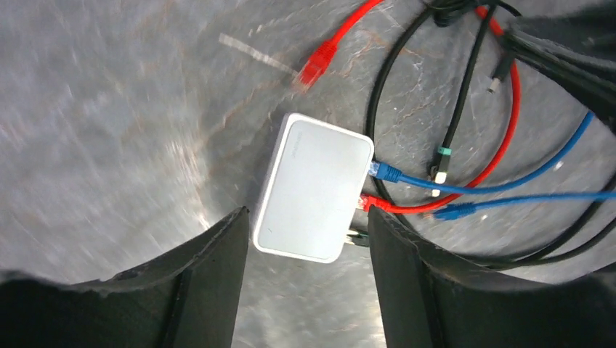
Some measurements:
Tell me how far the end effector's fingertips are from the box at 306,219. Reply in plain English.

The box at 306,219 is located 3.5 in from the end effector's fingertips.

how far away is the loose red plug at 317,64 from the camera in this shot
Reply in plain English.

Seen from the camera, the loose red plug at 317,64 lies at a depth of 8.7 in.

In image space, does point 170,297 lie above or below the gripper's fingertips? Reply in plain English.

Point 170,297 appears below the gripper's fingertips in the photo.

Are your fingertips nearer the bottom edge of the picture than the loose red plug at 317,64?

Yes.

